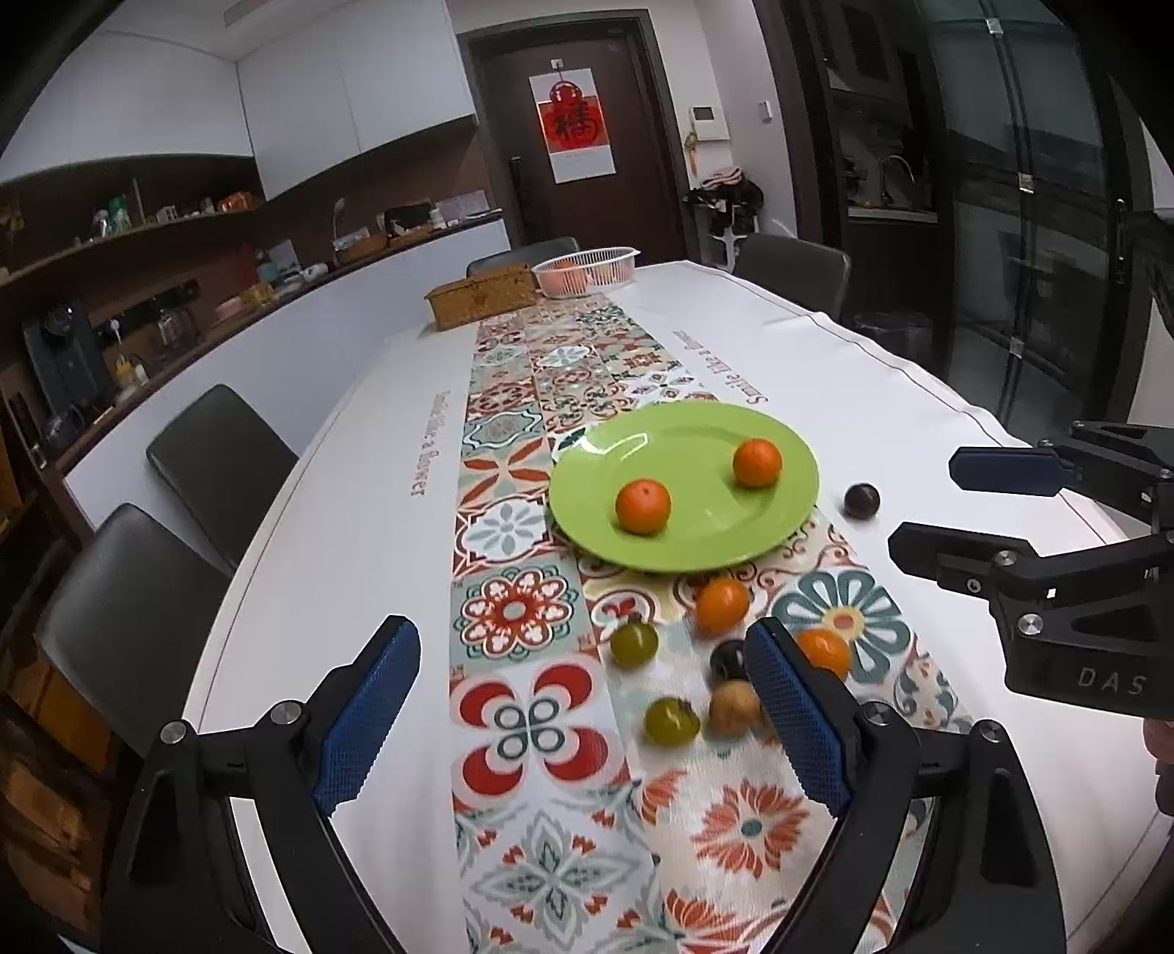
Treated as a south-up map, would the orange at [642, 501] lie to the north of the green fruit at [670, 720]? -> no
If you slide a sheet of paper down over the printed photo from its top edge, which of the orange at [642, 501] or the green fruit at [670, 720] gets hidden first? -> the orange
